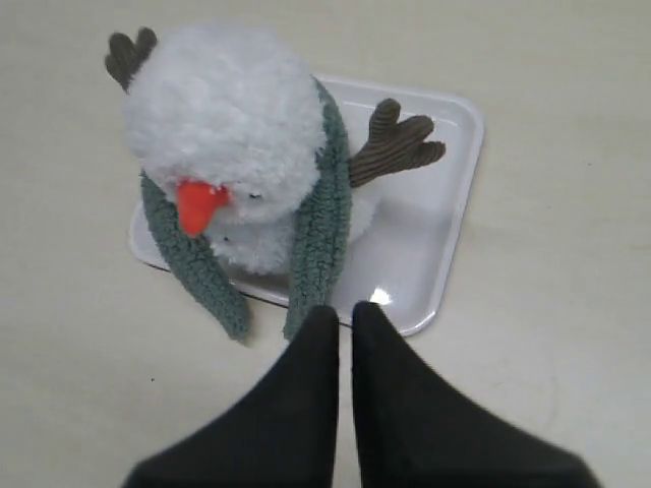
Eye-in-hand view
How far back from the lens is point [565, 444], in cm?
I'd estimate 32.0 centimeters.
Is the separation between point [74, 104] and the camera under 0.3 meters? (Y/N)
N.
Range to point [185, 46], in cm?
23.8 centimeters, roughly.
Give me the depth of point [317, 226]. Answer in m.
Somewhere near 0.293 meters.
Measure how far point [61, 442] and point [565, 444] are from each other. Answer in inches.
It's about 14.1 inches.
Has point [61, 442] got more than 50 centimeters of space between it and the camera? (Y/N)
N.
